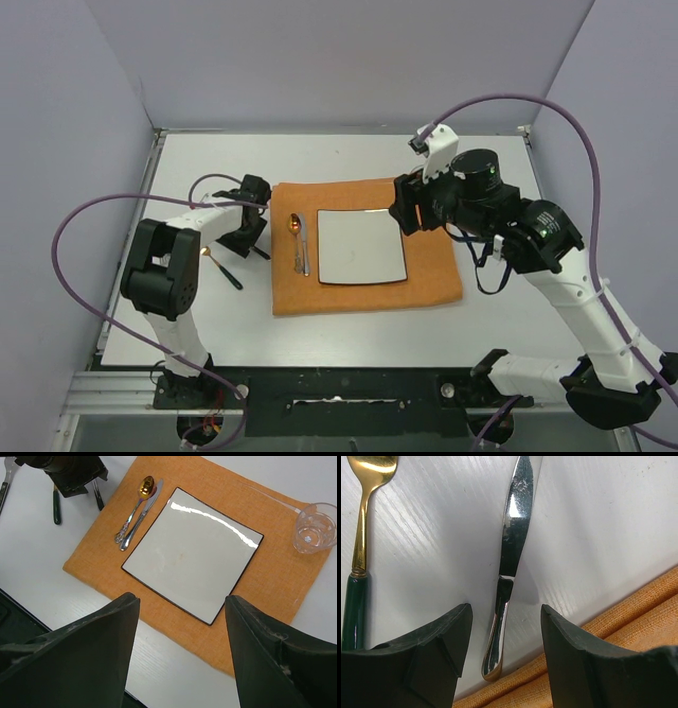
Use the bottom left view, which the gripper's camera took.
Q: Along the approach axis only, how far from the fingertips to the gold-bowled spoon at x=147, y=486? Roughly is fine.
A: 39 cm along the approach axis.
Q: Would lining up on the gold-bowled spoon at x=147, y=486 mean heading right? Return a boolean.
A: false
